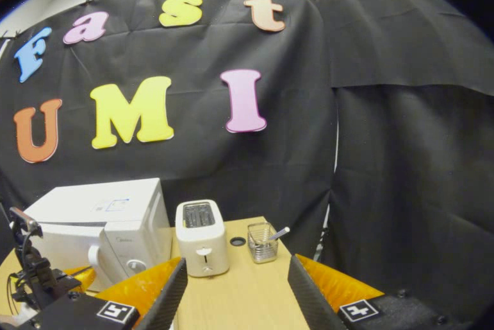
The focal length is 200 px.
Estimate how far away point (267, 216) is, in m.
0.970
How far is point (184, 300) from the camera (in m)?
0.423
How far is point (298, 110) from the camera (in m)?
0.850
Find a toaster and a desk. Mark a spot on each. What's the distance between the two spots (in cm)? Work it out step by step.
Toaster: at (200, 237), depth ≈ 46.3 cm
Desk: at (233, 323), depth ≈ 35.4 cm
Difference across the image ≈ 22.6 cm
Depth difference = 46.3 - 35.4 = 10.9 cm
Total distance = sqrt(difference across the image^2 + depth difference^2) = sqrt(22.6^2 + 10.9^2) = 25.1 cm
